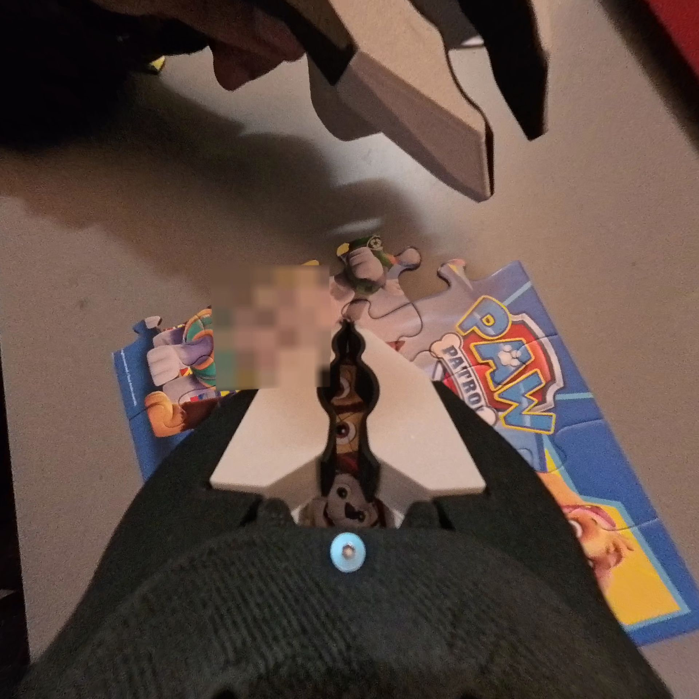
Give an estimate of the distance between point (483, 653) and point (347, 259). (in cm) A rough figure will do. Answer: Roughly 16 cm
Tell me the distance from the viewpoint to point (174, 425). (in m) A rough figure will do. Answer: Roughly 0.17 m
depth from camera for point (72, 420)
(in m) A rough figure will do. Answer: Roughly 0.18 m
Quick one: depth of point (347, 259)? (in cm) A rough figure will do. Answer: Roughly 17 cm
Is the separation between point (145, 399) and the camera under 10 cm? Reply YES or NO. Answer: NO
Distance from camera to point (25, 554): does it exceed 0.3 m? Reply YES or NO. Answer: NO
